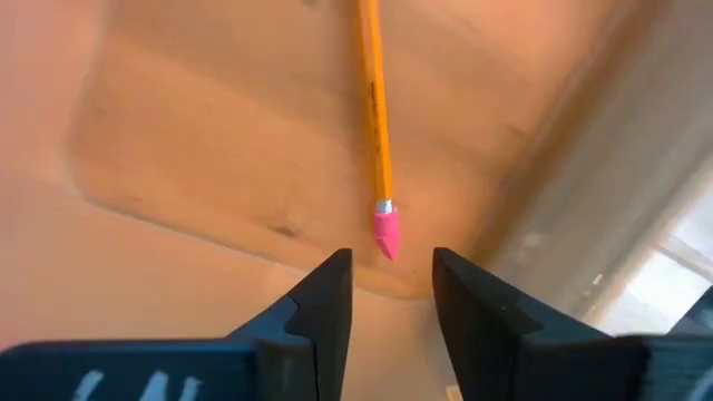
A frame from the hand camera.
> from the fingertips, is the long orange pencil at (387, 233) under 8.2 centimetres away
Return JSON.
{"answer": true}
